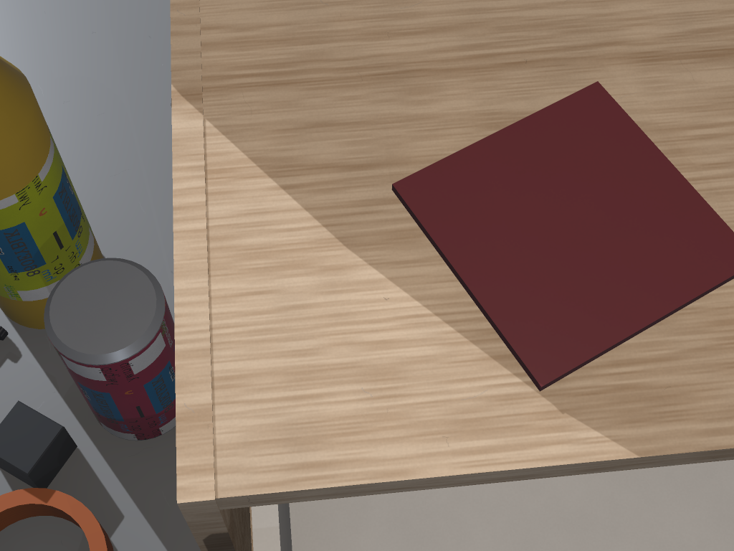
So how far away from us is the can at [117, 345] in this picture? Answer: Approx. 56.9 cm.
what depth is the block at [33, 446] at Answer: Approx. 63.2 cm.
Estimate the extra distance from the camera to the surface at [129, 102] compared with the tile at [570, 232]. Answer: Approx. 47.6 cm.
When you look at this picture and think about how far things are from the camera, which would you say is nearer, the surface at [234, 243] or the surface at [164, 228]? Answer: The surface at [234, 243].
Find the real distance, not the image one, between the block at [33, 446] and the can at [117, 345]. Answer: Approx. 11.1 cm.
